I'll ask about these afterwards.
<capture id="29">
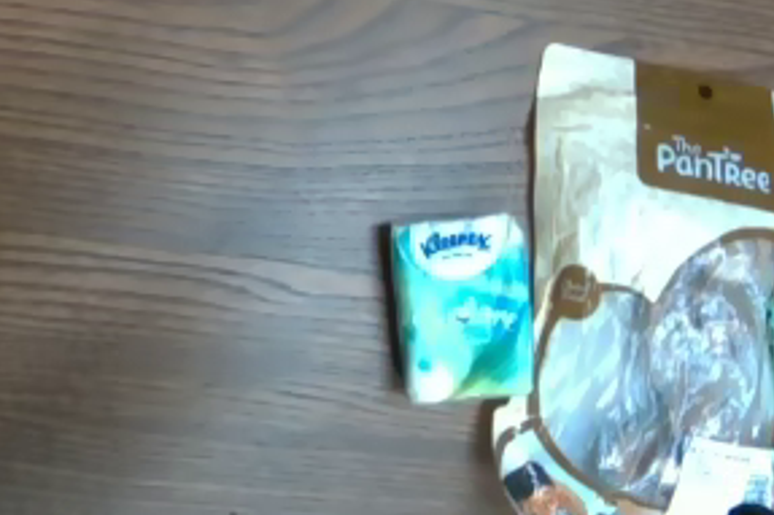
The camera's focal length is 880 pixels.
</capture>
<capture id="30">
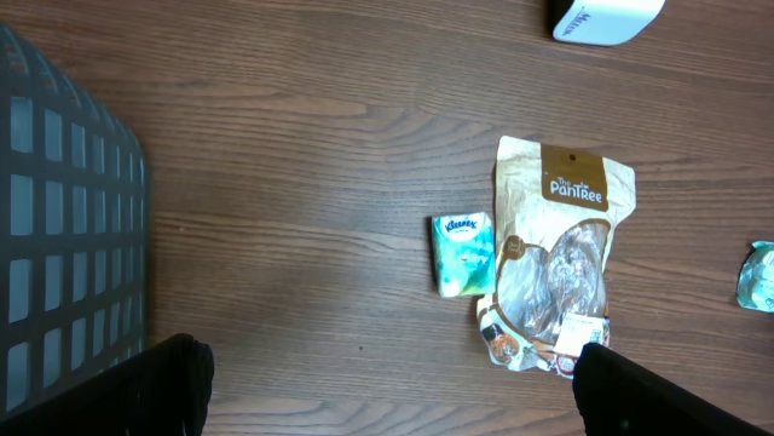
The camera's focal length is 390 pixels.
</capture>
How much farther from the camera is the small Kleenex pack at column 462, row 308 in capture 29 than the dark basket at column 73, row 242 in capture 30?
0.15 meters
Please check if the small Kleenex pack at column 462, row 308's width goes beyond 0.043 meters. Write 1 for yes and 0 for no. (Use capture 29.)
1
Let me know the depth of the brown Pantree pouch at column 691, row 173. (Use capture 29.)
~0.38 meters
